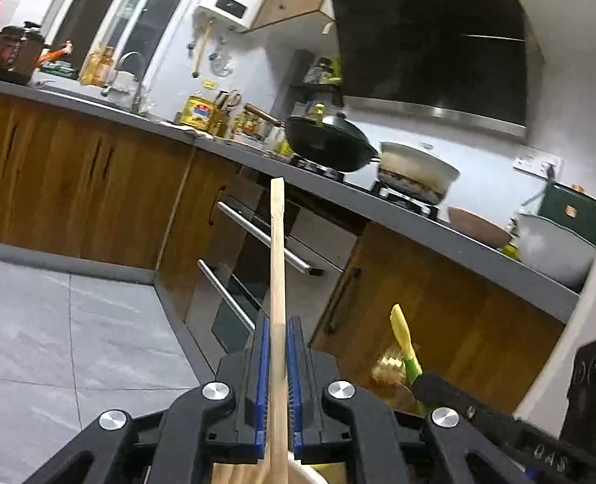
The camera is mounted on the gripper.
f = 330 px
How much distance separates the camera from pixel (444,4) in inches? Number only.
33.5
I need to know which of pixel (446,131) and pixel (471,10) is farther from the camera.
pixel (446,131)
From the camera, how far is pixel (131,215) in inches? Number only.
54.4
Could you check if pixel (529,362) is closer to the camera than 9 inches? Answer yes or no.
No.
